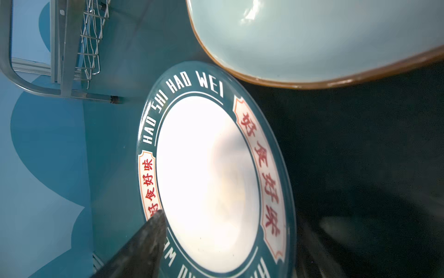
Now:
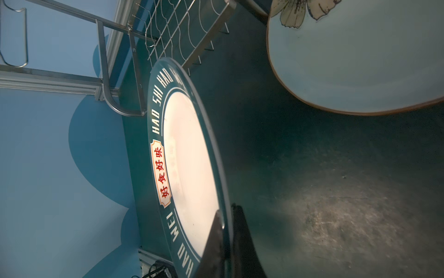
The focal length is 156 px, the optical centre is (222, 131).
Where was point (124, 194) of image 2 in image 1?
[80, 190]
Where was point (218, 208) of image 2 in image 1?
moved
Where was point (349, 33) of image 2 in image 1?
out of view
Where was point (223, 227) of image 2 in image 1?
on the gripper
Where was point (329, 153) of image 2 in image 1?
hidden
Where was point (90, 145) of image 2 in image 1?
[40, 132]
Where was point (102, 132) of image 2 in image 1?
[57, 119]
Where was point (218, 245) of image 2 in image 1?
on the gripper
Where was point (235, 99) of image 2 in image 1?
hidden
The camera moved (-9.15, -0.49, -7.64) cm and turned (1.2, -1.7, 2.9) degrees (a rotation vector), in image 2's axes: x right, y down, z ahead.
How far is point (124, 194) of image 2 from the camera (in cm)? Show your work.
In image 1: (80, 190)
Lens distortion: small
Without the rotation = (80, 190) rotated by (-1.2, 1.7, -2.9) degrees = (90, 199)
Shift in x = 90 - 124 = -34 px
Pixels from centre = 90 - 222 = -132 px
Depth = (focal length × move right - pixels from centre × move ahead) / shift = (156 × (-9.15) - (-132) × (-7.64)) / (-34) = (-1427.4 - 1008.48) / (-34) = -2435.88 / (-34) = 71.6 cm
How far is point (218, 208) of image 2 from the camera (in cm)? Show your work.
In image 1: it moved, so can't triangulate
Depth by eye ≈ 7.4 cm
